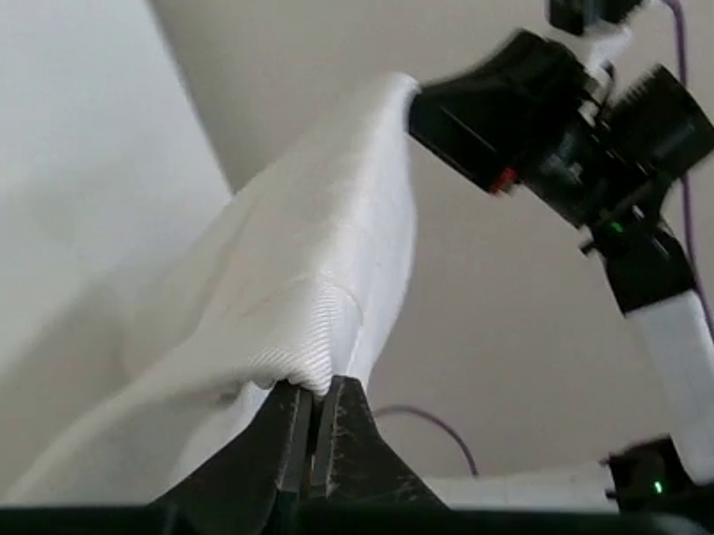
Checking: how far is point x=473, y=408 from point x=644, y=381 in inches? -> 9.1 in
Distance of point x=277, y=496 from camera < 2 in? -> No
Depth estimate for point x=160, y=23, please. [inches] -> 31.8 in
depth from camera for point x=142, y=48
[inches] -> 29.5 in
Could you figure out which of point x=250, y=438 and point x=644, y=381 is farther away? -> Point x=644, y=381
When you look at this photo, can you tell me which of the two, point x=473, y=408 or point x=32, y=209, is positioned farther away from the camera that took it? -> Point x=473, y=408
